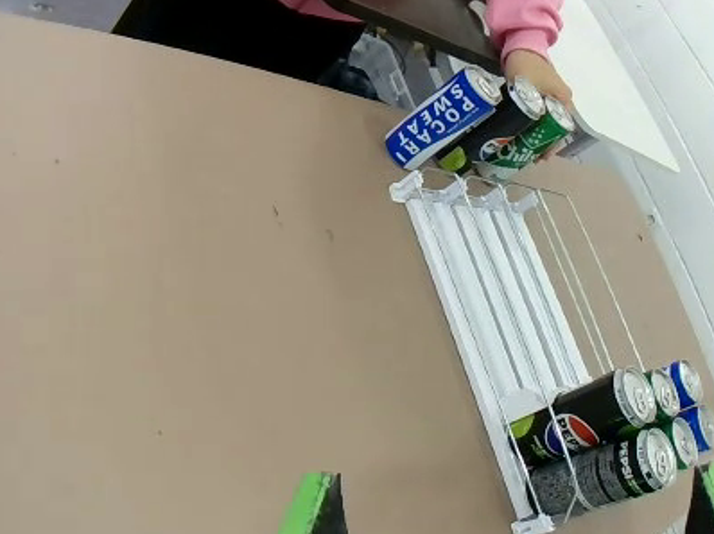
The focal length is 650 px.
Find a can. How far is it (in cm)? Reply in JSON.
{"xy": [467, 97], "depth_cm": 63.8}
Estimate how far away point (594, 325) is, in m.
0.852
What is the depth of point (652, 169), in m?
2.098
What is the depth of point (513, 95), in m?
0.682
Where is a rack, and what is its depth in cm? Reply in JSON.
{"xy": [506, 246], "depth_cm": 77.3}
